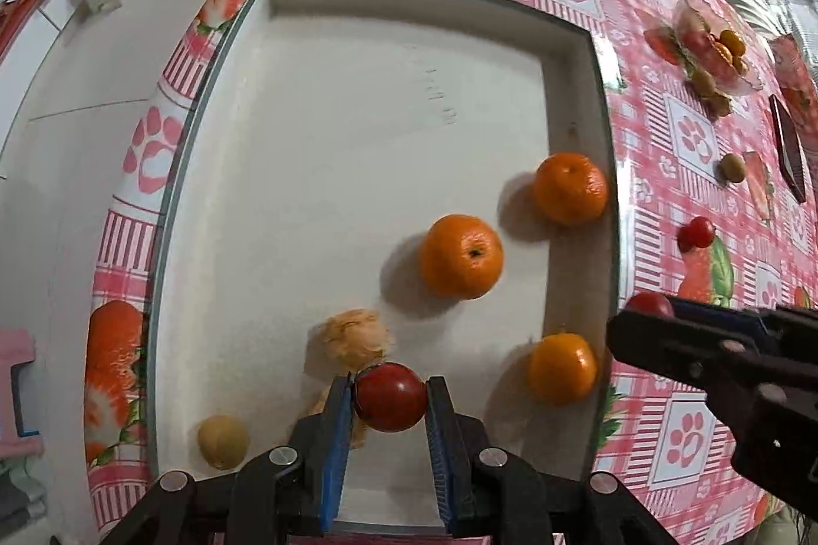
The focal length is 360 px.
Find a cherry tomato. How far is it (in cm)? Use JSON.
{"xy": [391, 400], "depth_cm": 11.1}
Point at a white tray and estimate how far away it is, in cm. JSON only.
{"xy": [364, 108], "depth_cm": 17.7}
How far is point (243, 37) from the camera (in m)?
0.15
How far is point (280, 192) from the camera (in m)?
0.17
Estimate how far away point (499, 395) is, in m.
0.17
